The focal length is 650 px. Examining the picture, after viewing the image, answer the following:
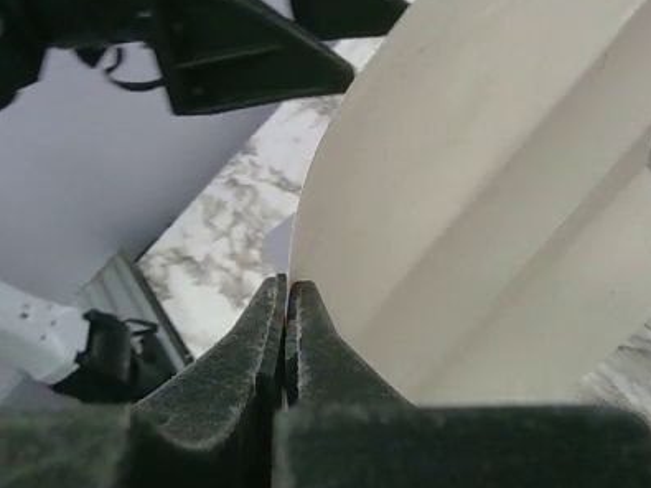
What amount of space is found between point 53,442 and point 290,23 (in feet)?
0.86

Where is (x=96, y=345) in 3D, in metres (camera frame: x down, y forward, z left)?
(0.100, 0.642, 0.227)

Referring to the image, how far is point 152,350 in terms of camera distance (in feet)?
2.58

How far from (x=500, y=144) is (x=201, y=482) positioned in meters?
0.15

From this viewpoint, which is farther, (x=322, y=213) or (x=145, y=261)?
(x=145, y=261)

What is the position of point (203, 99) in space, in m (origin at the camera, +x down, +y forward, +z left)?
(-0.067, 0.296, 0.057)

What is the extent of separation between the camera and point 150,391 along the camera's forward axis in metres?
0.70

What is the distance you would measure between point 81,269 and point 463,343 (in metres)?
0.84

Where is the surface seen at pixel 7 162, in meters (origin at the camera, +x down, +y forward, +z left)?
(-0.106, 0.822, 0.412)

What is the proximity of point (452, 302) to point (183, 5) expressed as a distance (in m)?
0.18

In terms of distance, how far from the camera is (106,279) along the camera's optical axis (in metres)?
0.95

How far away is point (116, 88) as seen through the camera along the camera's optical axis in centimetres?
84.7

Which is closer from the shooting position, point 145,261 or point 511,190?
point 511,190

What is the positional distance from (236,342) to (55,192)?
851mm

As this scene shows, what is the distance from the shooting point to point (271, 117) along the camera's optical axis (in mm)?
925

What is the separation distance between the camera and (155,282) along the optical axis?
88.2cm

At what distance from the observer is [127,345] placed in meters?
0.68

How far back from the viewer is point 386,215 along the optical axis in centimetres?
16.5

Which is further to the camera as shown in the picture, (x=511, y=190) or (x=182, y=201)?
(x=182, y=201)

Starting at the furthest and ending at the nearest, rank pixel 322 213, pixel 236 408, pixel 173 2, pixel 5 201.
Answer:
pixel 5 201 → pixel 173 2 → pixel 322 213 → pixel 236 408

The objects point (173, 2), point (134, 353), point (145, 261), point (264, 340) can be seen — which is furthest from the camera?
point (145, 261)

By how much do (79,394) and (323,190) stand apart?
579 millimetres

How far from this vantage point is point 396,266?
0.568 feet
